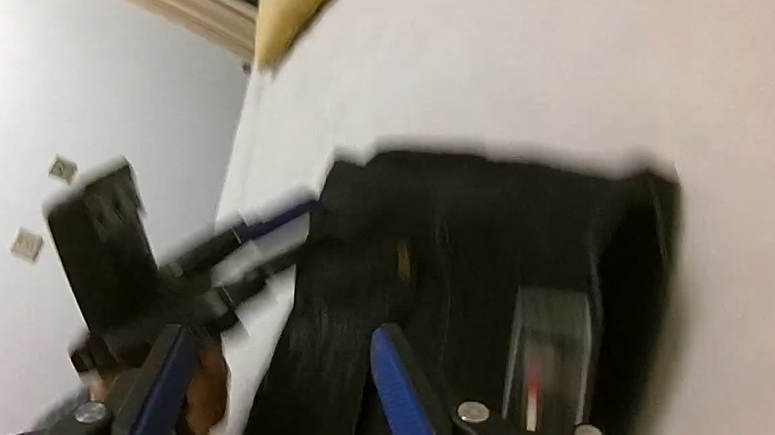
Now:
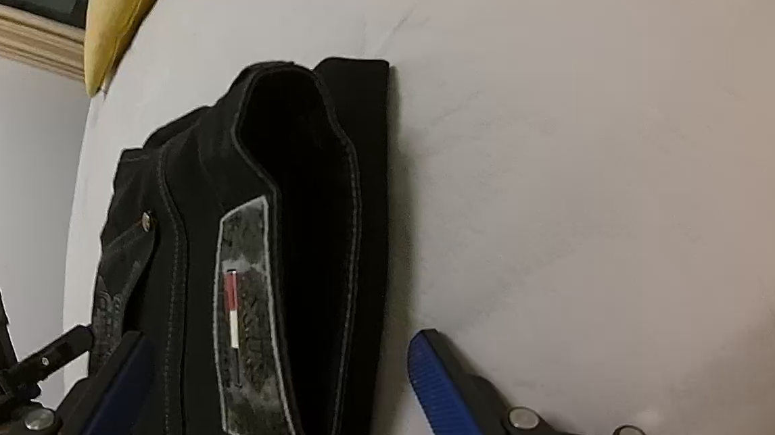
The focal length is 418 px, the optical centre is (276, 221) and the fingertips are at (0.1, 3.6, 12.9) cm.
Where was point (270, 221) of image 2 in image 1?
[593, 340]
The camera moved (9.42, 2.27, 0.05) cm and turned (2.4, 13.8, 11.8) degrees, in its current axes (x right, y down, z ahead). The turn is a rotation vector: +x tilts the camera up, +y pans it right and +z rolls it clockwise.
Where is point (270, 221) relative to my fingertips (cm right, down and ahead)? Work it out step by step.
Same point in image 1: (593, 340)
Lens distortion: too large to triangulate
Depth ≈ 12.7 cm
Right of the camera = (x - centre x) * depth / focal length = (270 - 276) * 12.7 / 418 = -0.2 cm
Down from the camera = (y - centre y) * depth / focal length = (221 - 221) * 12.7 / 418 = 0.0 cm
Offset = (right, down, depth) - fingertips = (-0.2, 0.0, 12.7) - (0.1, 3.6, 12.9) = (-0.3, -3.6, -0.2) cm
If I closed now, would that point be between the fingertips? no
